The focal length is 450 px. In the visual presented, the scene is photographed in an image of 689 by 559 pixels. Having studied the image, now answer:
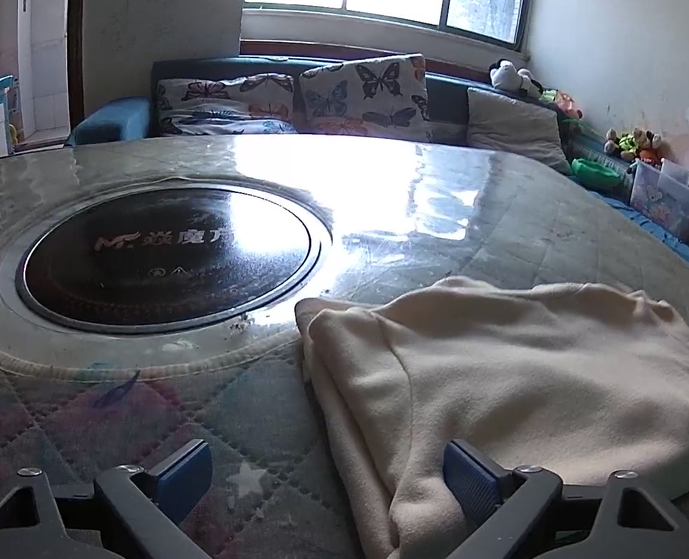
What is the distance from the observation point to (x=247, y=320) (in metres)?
0.241

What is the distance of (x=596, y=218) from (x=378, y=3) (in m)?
2.725

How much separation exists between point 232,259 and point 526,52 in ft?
11.232

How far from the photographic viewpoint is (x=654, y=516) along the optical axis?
0.064 m

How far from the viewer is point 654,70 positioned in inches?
71.83

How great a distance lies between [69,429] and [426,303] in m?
0.186

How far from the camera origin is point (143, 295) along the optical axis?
256mm

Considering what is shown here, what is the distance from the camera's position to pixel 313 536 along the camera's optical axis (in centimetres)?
13.7

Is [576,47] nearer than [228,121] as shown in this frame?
No

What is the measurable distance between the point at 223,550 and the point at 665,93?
8.817 feet

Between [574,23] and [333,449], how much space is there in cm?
324.2

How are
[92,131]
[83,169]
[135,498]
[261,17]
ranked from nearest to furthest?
1. [135,498]
2. [83,169]
3. [92,131]
4. [261,17]

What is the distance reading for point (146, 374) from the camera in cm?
19.5

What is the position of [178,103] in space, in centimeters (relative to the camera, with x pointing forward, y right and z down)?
(170.4, -69.0, -76.8)

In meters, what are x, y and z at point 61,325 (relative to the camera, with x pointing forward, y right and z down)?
(0.221, -0.165, 0.022)

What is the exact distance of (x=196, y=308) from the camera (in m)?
0.250

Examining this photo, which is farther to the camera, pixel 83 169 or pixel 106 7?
pixel 106 7

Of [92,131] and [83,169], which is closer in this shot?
[83,169]

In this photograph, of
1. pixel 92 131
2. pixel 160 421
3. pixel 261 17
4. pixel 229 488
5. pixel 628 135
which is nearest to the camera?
pixel 229 488

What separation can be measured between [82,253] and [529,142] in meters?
2.337

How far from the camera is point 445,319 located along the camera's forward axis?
23.2 centimetres

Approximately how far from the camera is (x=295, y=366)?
212 mm

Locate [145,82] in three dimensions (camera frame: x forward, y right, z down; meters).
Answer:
(1.828, -0.923, -0.969)
